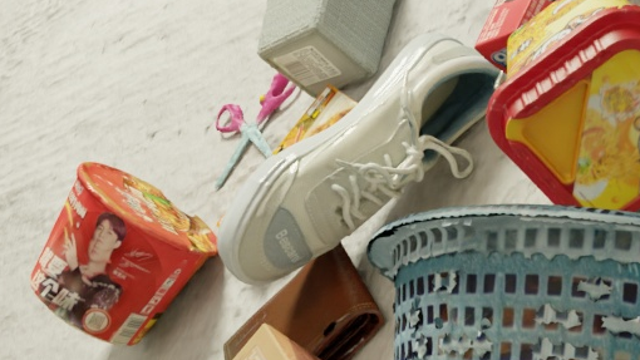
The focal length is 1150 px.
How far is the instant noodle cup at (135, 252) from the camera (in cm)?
96.8
